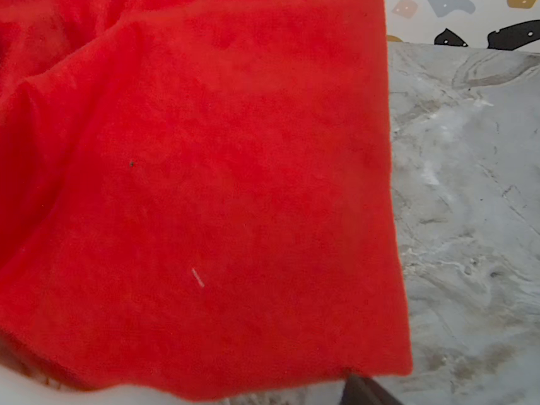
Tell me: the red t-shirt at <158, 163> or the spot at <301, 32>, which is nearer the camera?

The red t-shirt at <158, 163>

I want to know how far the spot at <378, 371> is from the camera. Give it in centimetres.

11.5cm

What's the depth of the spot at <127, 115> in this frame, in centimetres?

11.0cm

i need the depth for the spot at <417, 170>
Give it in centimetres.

32.2cm

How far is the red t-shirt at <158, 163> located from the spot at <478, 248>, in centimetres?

22.0cm

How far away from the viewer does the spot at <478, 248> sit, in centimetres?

27.9cm

